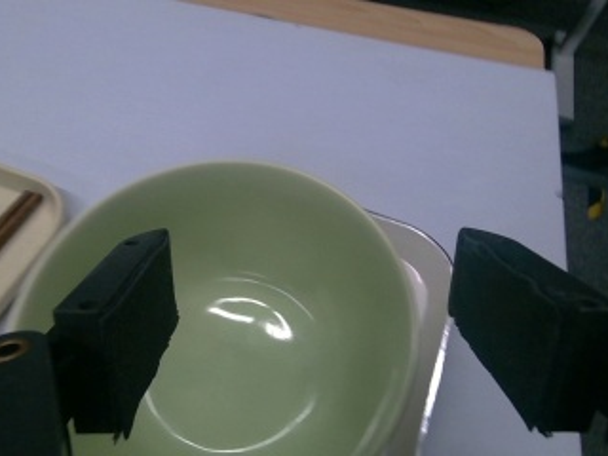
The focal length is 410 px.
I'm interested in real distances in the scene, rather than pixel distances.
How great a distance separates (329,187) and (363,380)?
0.224 feet

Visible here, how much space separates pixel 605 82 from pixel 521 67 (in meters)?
1.464

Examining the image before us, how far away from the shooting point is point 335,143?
26.4 cm

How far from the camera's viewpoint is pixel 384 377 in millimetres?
126

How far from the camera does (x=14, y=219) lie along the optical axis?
8.06 inches

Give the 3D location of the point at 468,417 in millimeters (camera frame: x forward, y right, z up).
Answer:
(174, 67, -78)

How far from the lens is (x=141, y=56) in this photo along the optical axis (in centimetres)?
30.7

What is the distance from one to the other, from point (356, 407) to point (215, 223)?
0.289 ft

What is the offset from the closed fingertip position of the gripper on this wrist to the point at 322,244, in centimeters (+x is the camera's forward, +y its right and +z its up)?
(5.2, 0.6, 0.2)

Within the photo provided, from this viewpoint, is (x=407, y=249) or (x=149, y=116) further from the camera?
(x=149, y=116)

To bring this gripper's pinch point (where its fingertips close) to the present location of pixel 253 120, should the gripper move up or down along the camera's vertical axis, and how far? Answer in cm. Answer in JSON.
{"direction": "up", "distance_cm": 8.0}

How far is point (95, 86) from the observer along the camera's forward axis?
0.929 feet

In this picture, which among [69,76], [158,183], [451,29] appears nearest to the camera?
[158,183]

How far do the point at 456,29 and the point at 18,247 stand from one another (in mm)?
391

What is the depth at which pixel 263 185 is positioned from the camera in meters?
0.160

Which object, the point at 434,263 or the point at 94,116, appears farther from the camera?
the point at 94,116

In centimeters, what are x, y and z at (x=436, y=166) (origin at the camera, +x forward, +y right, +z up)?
(25.8, 8.0, 3.8)

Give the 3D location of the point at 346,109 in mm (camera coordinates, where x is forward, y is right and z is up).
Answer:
(284, 29, 81)

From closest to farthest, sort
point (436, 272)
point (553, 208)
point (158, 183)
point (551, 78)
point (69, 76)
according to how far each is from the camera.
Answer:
point (158, 183) < point (436, 272) < point (553, 208) < point (69, 76) < point (551, 78)

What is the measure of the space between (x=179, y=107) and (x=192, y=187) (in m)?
0.141

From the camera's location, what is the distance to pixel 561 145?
125.7 cm

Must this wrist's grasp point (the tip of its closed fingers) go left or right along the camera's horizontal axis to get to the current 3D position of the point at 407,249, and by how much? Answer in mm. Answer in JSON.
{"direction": "right", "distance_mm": 51}

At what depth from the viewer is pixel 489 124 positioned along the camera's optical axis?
283 millimetres

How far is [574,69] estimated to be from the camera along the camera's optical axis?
58.82 inches

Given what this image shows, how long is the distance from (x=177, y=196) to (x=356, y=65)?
8.33 inches

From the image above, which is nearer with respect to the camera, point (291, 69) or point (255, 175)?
point (255, 175)

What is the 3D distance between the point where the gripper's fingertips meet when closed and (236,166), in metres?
0.060
